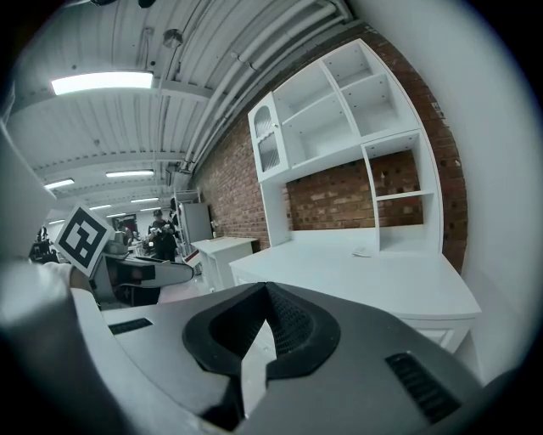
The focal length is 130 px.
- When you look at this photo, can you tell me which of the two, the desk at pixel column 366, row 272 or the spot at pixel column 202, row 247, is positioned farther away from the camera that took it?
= spot at pixel column 202, row 247
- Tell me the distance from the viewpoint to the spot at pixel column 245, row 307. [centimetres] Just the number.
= 8
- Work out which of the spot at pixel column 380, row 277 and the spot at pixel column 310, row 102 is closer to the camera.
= spot at pixel column 380, row 277
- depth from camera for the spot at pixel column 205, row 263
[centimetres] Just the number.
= 168
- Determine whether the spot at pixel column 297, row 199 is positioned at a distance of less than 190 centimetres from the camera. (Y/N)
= Y.
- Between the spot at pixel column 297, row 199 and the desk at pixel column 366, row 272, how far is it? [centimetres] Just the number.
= 82
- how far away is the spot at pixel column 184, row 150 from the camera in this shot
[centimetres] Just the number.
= 262
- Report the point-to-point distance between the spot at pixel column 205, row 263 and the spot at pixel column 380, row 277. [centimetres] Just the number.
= 194
